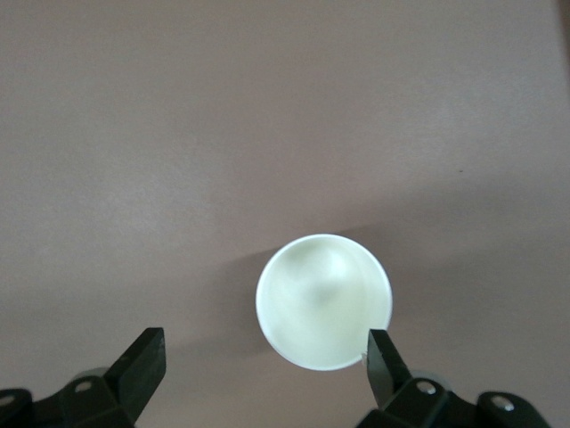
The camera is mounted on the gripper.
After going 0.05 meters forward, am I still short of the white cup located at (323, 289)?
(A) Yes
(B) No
A
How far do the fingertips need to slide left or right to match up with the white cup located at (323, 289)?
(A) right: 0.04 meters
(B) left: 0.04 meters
A
